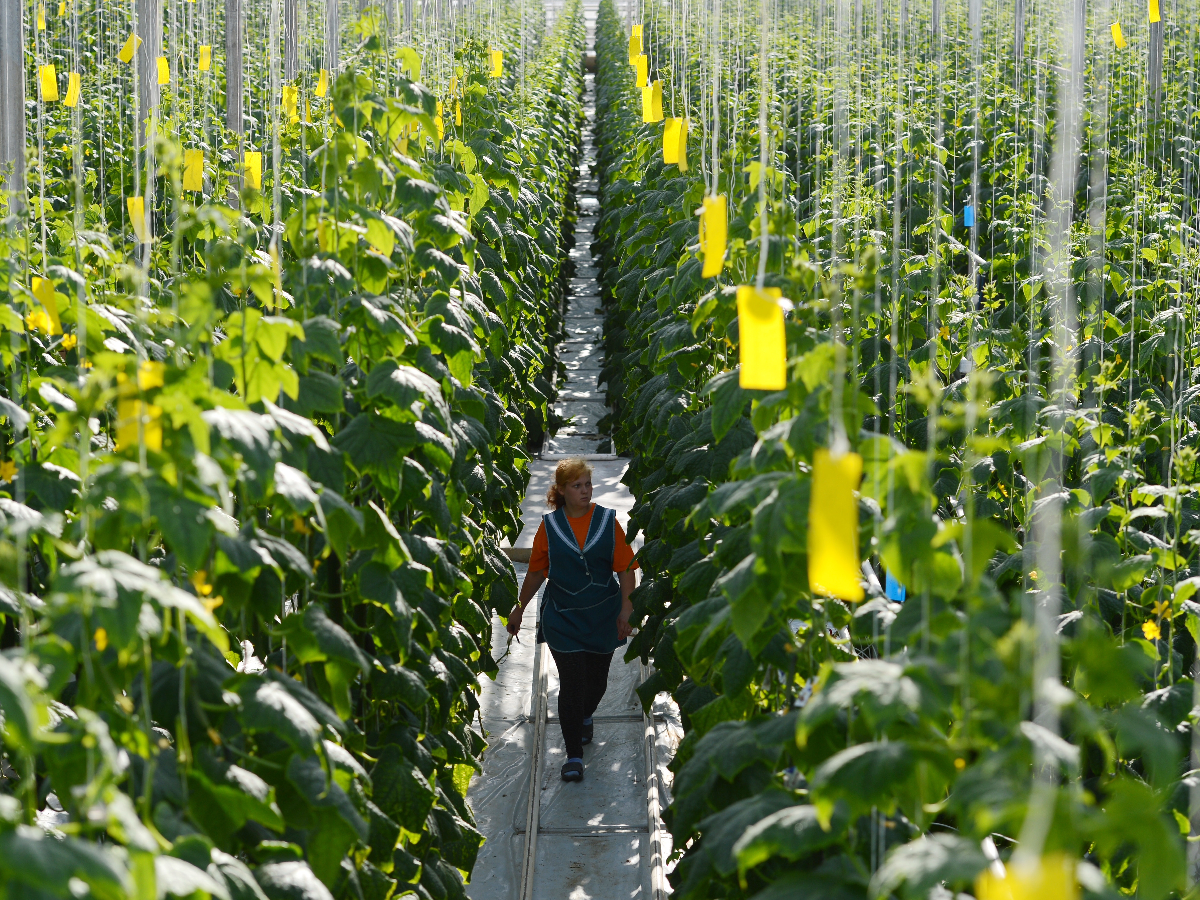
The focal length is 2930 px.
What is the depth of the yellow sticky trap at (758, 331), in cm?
423.4
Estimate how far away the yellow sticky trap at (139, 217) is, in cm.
724.6
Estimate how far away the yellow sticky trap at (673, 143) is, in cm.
835.9
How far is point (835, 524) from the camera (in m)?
3.129
